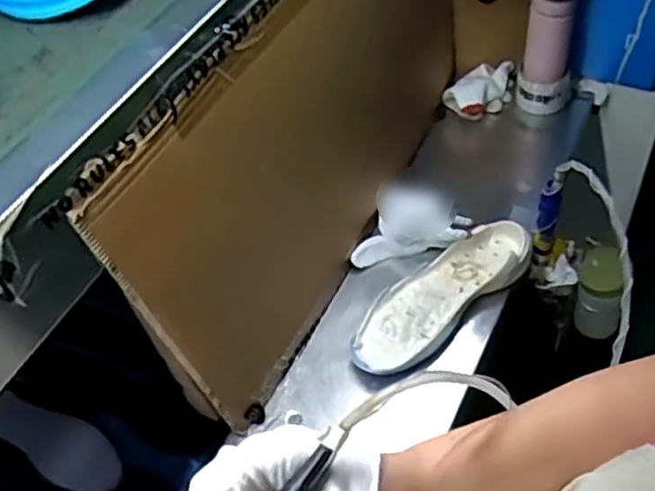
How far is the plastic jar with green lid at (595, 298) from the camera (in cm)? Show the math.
Endpoints: (603, 245), (596, 340)
Real size ≈ 14.1 cm
Apparent size = √((603 − 596)² + (340 − 245)²) = 95 px
Focal length ≈ 670 px
Depth = focal length × real size / apparent size = 670 × 14.1 / 95 = 99.4 cm
